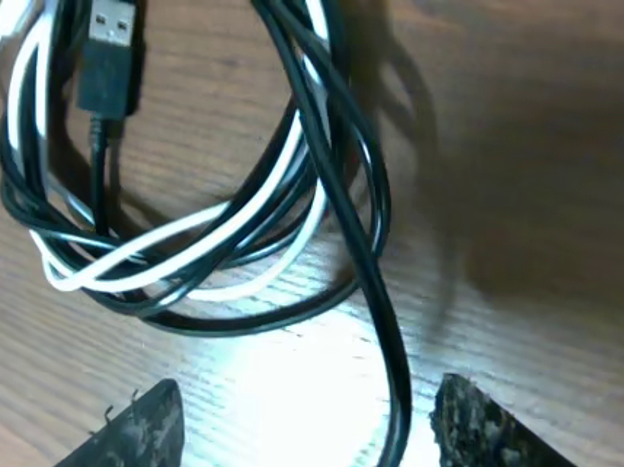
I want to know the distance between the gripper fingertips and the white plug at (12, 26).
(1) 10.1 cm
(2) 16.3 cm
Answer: 2
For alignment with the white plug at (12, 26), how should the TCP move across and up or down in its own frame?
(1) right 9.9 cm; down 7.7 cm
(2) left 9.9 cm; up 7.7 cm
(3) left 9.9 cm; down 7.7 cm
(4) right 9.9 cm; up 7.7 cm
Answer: 2
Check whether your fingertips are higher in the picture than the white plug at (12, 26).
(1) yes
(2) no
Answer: 2
